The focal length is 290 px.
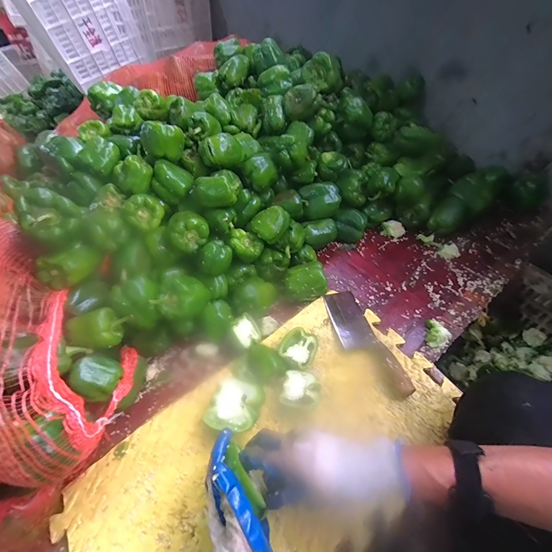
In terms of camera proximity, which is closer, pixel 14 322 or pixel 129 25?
pixel 14 322

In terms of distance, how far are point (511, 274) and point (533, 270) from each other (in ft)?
0.154

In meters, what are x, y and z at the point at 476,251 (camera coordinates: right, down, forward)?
(0.449, -0.054, 0.648)

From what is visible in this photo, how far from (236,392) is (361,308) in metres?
0.287

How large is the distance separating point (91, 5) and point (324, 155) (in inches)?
40.04

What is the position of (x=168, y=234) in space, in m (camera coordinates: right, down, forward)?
(-0.195, -0.076, 0.524)

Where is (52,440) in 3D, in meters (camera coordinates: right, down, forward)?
(-0.248, 0.182, 0.320)

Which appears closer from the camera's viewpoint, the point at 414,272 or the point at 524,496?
the point at 524,496

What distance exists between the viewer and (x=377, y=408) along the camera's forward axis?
0.451 meters

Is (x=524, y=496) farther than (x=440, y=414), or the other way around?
(x=440, y=414)

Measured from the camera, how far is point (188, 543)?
37.6 centimetres

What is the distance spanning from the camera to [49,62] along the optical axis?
5.820 feet

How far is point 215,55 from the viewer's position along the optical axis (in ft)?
2.515

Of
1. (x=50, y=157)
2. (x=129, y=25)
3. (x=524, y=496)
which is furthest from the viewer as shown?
(x=129, y=25)

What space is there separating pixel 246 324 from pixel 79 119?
86.5 cm

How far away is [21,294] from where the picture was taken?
0.429 meters

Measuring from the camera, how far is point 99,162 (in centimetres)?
56.5

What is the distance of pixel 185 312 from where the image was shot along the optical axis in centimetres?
49.7

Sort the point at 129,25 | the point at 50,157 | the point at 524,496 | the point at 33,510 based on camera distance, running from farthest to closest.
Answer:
1. the point at 129,25
2. the point at 50,157
3. the point at 33,510
4. the point at 524,496

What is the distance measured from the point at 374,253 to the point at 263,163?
32.3 centimetres

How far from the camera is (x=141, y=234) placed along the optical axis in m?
0.536

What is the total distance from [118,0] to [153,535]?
148.3cm

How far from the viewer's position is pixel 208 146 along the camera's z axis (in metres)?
0.555
